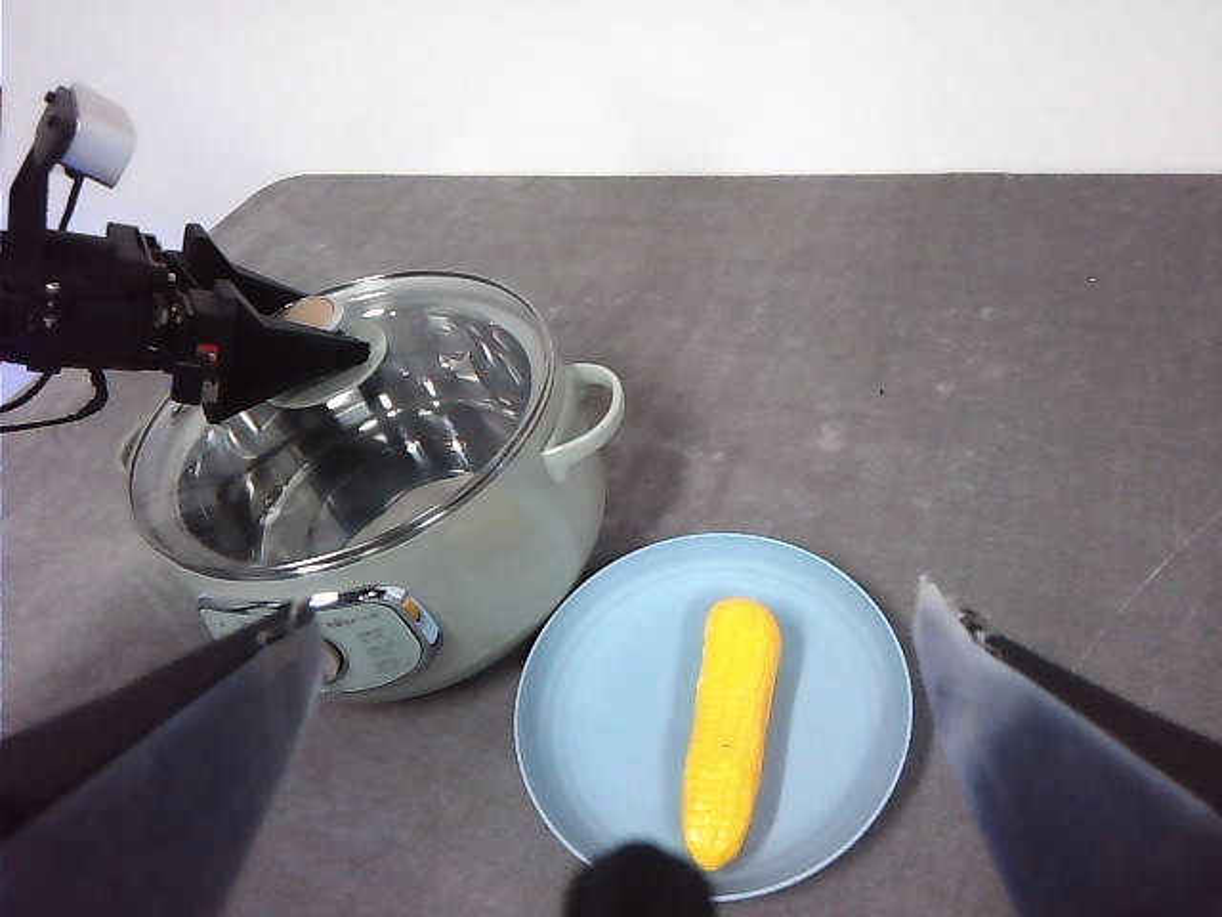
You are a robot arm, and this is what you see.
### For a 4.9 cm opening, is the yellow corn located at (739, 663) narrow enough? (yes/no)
Yes

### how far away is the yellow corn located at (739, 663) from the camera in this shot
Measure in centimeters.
42.3 cm

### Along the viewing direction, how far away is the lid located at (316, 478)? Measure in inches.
21.8 in

